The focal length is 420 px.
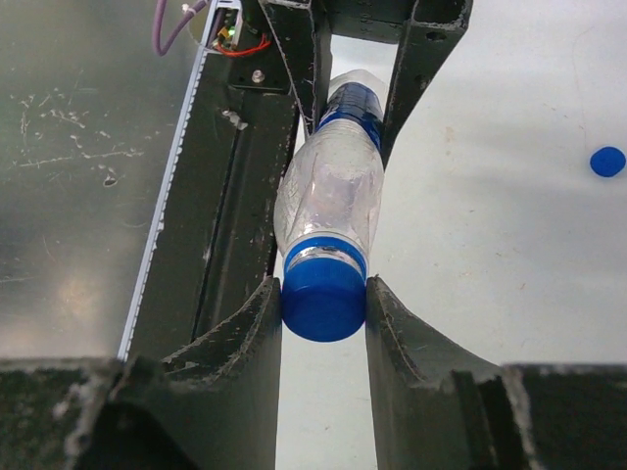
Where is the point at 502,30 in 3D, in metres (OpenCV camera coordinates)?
(0.223, -0.241, 0.487)

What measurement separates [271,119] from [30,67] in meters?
0.31

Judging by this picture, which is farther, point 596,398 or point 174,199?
point 174,199

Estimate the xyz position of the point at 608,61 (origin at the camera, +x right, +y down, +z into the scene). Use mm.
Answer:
(337, -198, 465)

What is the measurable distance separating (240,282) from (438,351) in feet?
1.15

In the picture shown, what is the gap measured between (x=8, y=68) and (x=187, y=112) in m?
0.24

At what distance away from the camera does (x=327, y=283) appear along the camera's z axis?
137 mm

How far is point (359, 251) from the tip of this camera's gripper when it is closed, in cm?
2.0

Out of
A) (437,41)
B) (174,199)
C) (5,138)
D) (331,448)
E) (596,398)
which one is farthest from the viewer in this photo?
(5,138)

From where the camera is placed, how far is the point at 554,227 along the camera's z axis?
0.41m

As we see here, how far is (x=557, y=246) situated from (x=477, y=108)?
0.17 m

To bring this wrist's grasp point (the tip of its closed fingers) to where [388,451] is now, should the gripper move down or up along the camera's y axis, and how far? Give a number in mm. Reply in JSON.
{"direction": "down", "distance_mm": 33}

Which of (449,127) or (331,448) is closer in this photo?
(331,448)

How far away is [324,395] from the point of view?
385 millimetres

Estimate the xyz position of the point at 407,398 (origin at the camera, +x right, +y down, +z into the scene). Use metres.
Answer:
(0.016, 0.028, 0.071)

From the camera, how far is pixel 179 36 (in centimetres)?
51.7

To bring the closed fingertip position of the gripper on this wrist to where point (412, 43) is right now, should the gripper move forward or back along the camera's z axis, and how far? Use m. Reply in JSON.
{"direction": "forward", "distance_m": 0.019}

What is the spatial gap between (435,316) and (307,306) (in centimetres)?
28.9

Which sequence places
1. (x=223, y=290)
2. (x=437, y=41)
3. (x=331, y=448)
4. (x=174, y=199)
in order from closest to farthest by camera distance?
(x=437, y=41) < (x=331, y=448) < (x=223, y=290) < (x=174, y=199)

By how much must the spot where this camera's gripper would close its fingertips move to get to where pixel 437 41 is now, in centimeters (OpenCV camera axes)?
(4.5, -9.5, 1.5)

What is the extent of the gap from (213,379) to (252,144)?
41.8 cm

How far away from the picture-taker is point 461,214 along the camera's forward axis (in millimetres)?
425

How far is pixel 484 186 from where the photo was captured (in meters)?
0.43

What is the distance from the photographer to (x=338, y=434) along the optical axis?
37.4cm

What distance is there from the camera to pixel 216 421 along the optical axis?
2.61 inches

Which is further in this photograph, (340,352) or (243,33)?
(243,33)

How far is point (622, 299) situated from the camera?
0.39 metres
